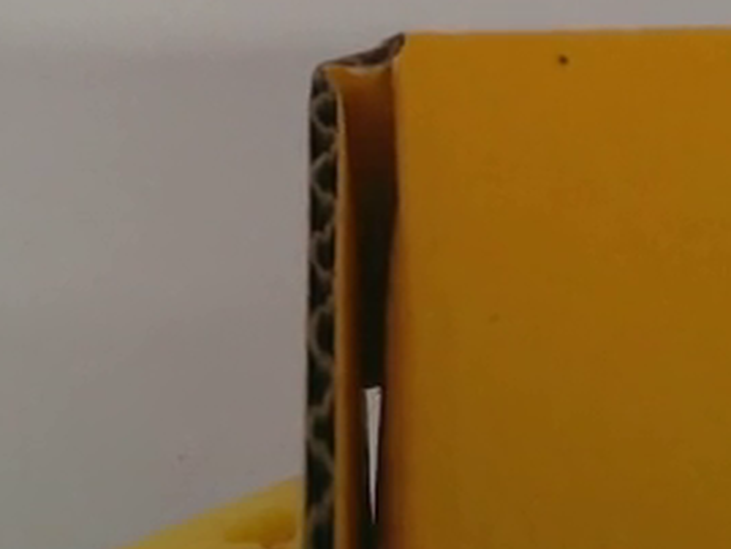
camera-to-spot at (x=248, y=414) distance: 23 centimeters
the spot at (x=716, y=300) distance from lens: 7 centimeters
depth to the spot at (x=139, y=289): 23 centimeters
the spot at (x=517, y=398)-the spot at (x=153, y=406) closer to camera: the spot at (x=517, y=398)
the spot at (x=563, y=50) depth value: 8 centimeters
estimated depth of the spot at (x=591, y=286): 7 centimeters
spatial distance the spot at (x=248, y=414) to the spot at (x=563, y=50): 16 centimeters
